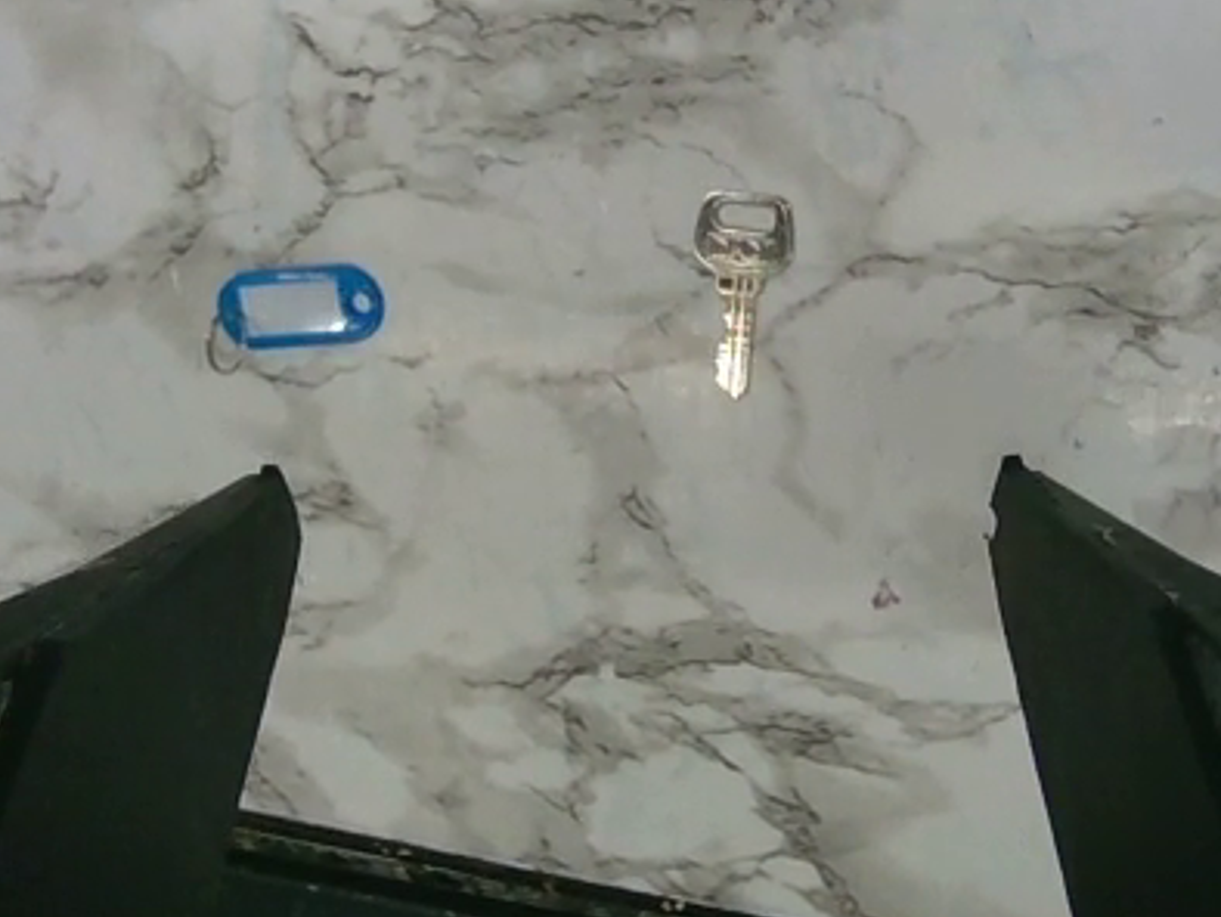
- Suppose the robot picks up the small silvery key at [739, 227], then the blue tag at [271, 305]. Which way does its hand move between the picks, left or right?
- Left
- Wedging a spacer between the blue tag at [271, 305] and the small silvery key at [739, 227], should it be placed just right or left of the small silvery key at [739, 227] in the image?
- Left
